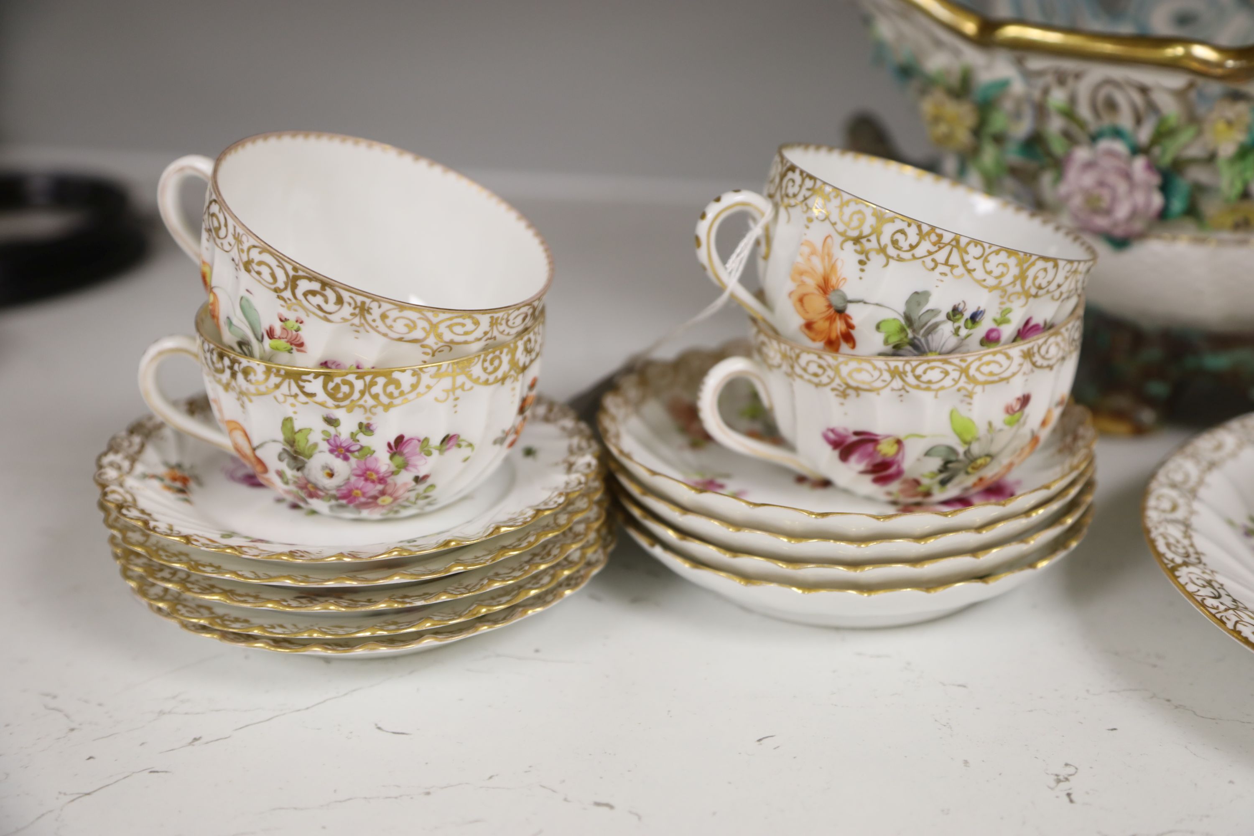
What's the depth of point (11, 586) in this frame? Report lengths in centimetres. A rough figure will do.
approx. 50 cm
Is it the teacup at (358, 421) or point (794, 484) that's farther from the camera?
point (794, 484)
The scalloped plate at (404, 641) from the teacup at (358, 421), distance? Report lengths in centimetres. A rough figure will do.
approx. 6 cm
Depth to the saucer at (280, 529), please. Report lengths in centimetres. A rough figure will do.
approx. 48 cm
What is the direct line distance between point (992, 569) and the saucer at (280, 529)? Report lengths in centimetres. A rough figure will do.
approx. 20 cm
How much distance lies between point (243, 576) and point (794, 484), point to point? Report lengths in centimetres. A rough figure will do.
approx. 18 cm
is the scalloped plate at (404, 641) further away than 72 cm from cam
no
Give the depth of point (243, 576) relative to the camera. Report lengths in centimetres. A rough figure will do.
approx. 44 cm
